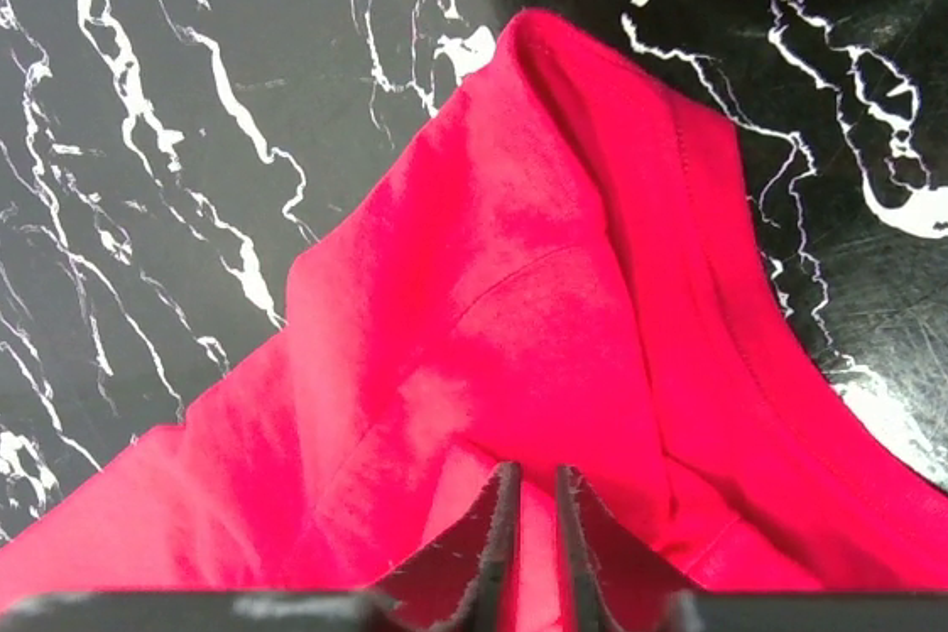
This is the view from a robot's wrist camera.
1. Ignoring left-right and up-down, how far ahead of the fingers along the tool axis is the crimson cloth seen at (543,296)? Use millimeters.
About 75 mm.
